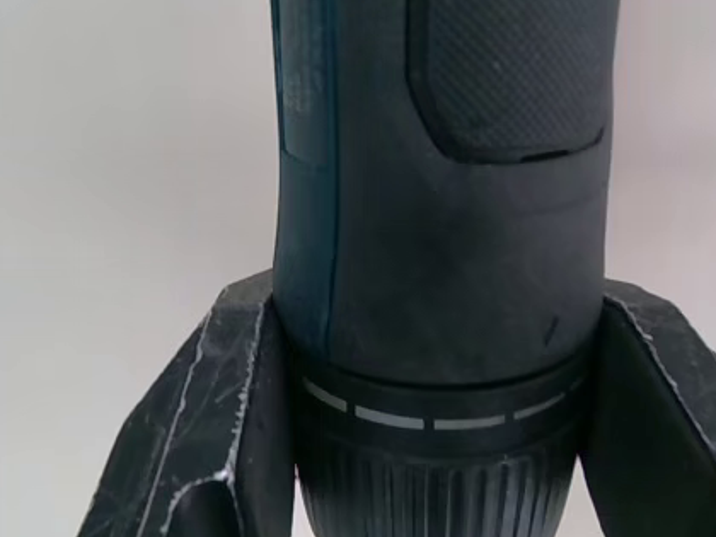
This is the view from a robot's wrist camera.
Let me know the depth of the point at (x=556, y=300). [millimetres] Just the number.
70
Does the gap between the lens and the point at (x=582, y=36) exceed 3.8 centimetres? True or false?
True
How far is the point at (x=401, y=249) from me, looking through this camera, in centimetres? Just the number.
6.6
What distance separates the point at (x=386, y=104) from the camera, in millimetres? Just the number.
61
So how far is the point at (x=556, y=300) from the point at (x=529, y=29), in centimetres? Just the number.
2.8
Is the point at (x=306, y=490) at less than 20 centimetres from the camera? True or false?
True
